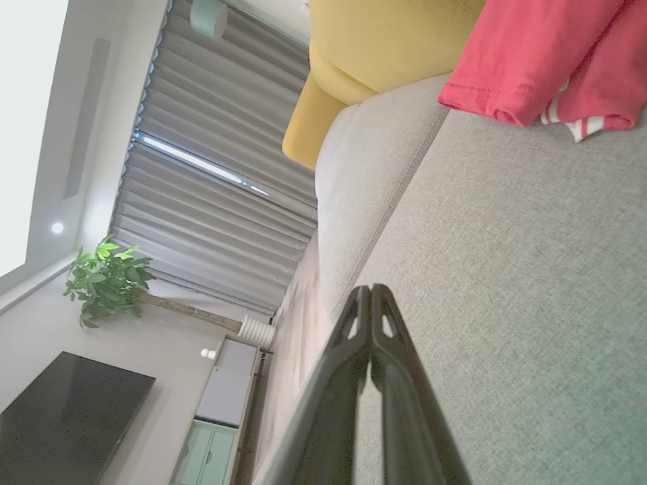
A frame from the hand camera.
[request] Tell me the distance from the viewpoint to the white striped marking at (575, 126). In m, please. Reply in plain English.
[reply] The white striped marking at (575, 126) lies at roughly 0.17 metres from the camera.
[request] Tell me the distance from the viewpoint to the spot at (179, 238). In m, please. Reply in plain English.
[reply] The spot at (179, 238) lies at roughly 3.95 metres from the camera.
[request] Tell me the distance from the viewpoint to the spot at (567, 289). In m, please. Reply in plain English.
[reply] The spot at (567, 289) lies at roughly 0.14 metres from the camera.
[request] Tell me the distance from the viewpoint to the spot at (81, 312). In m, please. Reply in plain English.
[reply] The spot at (81, 312) lies at roughly 3.05 metres from the camera.
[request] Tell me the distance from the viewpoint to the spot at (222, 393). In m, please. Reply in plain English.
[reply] The spot at (222, 393) lies at roughly 2.58 metres from the camera.
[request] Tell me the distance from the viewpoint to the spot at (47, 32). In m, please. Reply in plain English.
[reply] The spot at (47, 32) lies at roughly 2.55 metres from the camera.
